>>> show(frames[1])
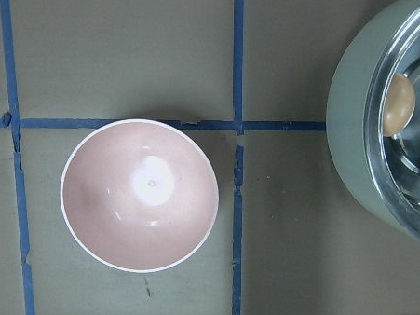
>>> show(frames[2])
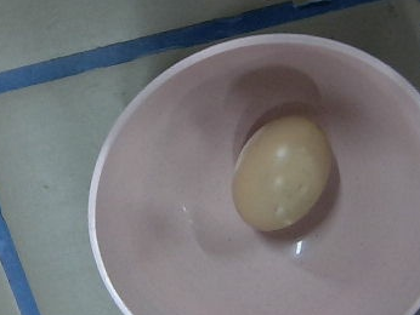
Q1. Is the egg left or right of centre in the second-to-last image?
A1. Right.

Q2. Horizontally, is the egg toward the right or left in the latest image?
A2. Right.

